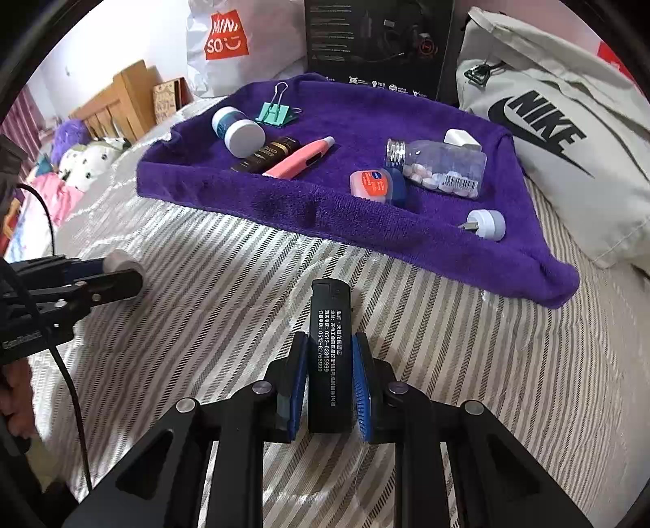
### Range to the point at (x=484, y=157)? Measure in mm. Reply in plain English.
Seen from the camera, the point at (x=484, y=157) lies at a depth of 149mm.

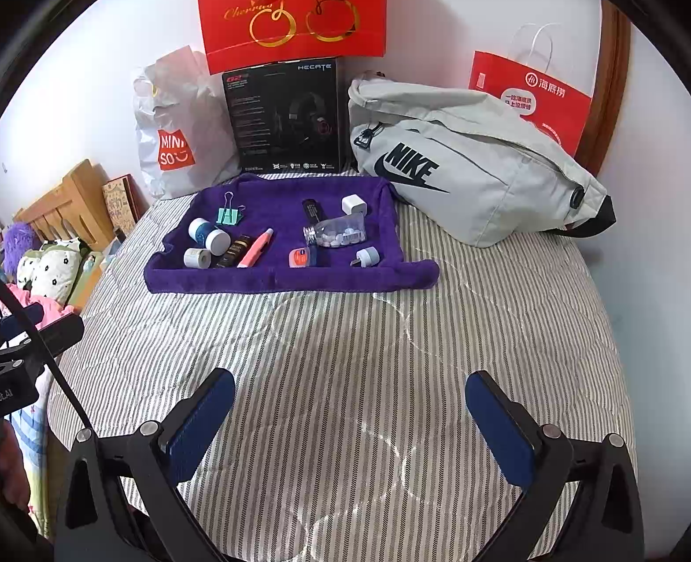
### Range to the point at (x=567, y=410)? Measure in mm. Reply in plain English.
Seen from the camera, the point at (x=567, y=410) lies at a depth of 205mm.

